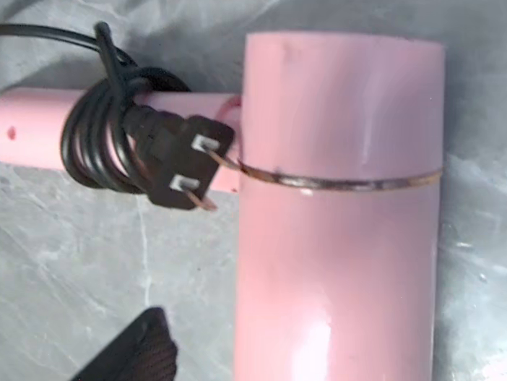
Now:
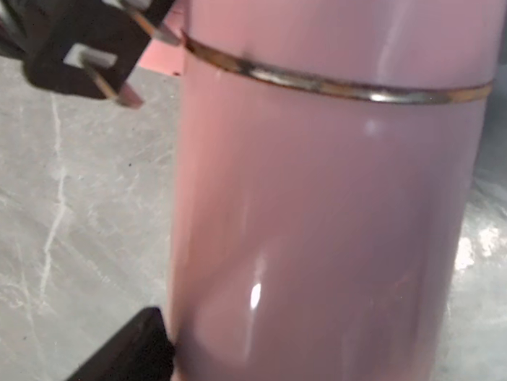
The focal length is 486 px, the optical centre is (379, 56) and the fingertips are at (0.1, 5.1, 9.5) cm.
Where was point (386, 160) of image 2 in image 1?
[371, 229]
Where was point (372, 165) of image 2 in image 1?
[362, 234]
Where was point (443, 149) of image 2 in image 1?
[409, 218]
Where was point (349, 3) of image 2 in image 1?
[337, 134]
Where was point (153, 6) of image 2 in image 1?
[221, 147]
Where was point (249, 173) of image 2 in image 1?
[283, 243]
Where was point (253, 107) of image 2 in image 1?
[284, 203]
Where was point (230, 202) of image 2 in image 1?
[272, 264]
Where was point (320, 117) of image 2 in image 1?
[327, 204]
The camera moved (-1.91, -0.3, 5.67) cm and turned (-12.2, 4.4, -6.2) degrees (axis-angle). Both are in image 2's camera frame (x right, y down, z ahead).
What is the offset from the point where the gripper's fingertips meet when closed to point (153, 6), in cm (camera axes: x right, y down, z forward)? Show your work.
Same point in image 1: (221, 147)
Lens distortion: small
Corrected for the turn = (221, 147) rotated by (12.2, -4.4, 6.2) degrees = (177, 24)
Parallax in x = 177 - 153 = 24 px
Pixels from centre = 177 - 379 = -202 px
Depth = (focal length × move right - pixels from centre × move ahead) / parallax = (486 × (-1.91) - (-202) × 5.67) / 24 = (-928.26 - (-1145.34)) / 24 = 217.08 / 24 = 9.0 cm
Right of the camera = (x - centre x) × depth / focal length = (153 - 379) × 9.0 / 486 = -4.2 cm
Down from the camera = (y - centre y) × depth / focal length = (6 - 56) × 9.0 / 486 = -0.9 cm
From the fingertips = (right, down, depth) - fingertips = (-4.2, -0.9, 9.0) - (0.1, 5.1, 9.5) = (-4.3, -6.0, -0.5) cm
Between the fingers? no
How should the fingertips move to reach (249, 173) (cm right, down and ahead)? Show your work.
Same point in image 1: (283, 243)
Lens distortion: small, but non-square pixels can throw off triangulation
Estimated depth ≈ 8.1 cm
Right of the camera ≈ -2.2 cm
Down from the camera ≈ 1.8 cm
From the fingertips = (right, down, depth) - fingertips = (-2.2, 1.8, 8.1) - (0.1, 5.1, 9.5) = (-2.3, -3.3, -1.4) cm
Between the fingers? no
